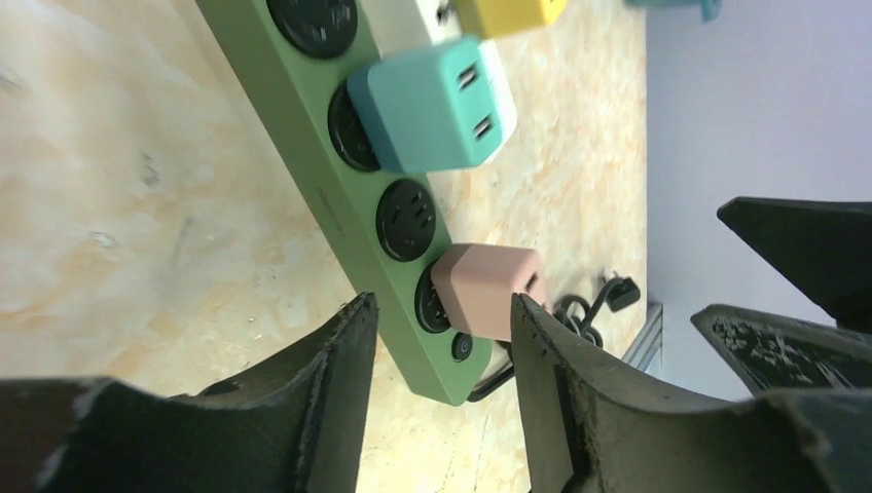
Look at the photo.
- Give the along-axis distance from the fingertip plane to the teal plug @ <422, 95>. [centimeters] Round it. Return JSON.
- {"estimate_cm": 5}
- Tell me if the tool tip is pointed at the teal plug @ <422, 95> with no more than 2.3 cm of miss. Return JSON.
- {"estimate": false}
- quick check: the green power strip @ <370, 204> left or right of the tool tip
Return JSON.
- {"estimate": "left"}
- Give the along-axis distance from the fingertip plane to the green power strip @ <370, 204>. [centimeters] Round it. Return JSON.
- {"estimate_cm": 5}
